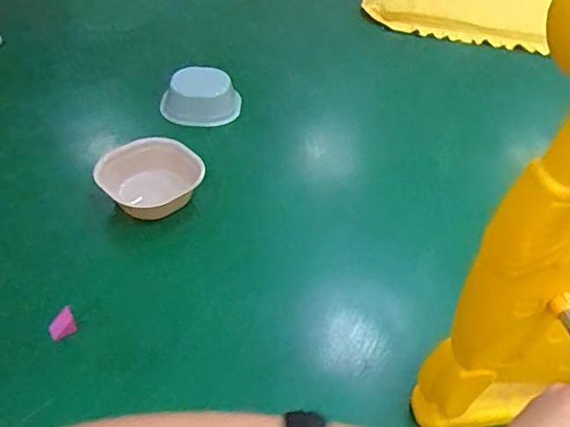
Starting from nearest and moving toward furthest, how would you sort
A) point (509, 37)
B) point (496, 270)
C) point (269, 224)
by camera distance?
1. point (496, 270)
2. point (269, 224)
3. point (509, 37)

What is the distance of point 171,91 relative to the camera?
1.657 meters

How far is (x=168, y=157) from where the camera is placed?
4.561 feet

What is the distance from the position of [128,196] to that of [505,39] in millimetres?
1773

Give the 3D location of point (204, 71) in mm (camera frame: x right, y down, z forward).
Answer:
(-250, -440, 1688)

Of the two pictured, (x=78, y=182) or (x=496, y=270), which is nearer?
(x=496, y=270)

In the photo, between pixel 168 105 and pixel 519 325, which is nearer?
pixel 519 325

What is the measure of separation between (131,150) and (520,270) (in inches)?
38.80

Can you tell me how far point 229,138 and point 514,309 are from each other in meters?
1.112

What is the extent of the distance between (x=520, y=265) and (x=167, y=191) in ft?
3.094

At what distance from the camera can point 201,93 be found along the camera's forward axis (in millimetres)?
1676

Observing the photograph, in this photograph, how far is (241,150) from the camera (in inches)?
65.50

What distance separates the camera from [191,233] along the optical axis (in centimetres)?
147.7

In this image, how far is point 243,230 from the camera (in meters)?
1.506

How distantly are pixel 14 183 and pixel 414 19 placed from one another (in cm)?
176.5

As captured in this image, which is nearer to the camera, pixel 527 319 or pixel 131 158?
pixel 527 319

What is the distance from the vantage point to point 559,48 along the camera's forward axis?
0.495 metres

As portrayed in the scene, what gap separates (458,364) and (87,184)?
1.066 metres

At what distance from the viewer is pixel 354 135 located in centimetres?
189.8

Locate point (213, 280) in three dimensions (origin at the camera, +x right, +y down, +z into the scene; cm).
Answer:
(-18.9, 17.8, 143.4)

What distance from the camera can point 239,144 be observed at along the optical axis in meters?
1.682

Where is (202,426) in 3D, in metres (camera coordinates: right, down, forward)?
(-0.044, 0.115, 0.293)

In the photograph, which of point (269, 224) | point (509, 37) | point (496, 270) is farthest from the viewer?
point (509, 37)
